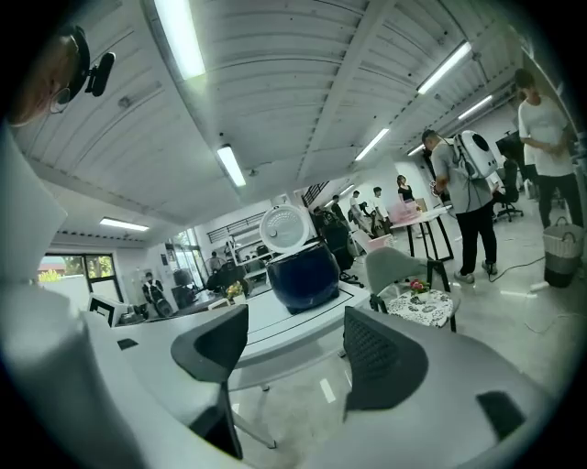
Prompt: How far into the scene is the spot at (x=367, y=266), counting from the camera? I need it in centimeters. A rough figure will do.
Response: 89 centimeters

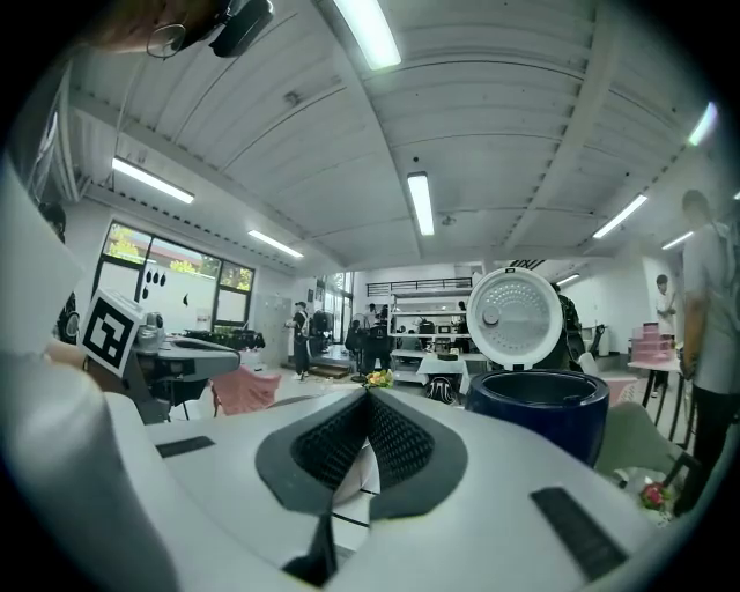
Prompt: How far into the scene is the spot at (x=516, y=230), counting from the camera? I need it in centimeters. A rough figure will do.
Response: 255 centimeters

